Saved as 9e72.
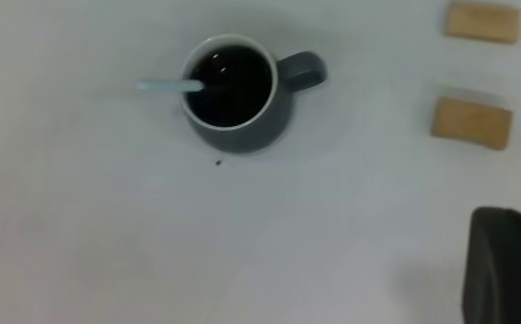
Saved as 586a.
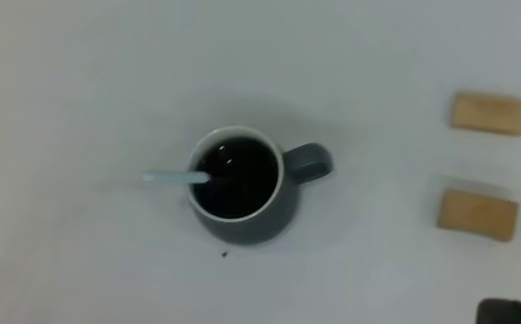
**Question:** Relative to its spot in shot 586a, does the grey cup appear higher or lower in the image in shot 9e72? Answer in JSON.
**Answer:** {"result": "higher"}

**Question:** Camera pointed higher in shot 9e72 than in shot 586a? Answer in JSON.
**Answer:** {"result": "no"}

